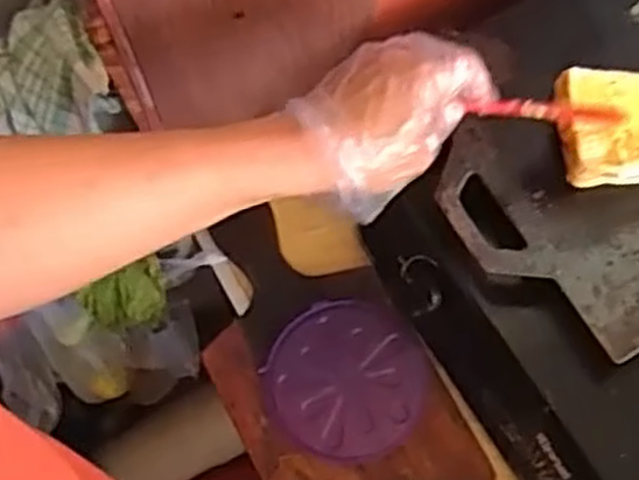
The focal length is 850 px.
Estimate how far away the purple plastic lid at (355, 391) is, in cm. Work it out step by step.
Edges: (260, 380), (430, 380)
Real size ~ 14.8 cm
Size in the image = 430 - 260 = 170 px
Distance = focal length * real size / size in the image = 850 * 14.8 / 170 = 74.0 cm
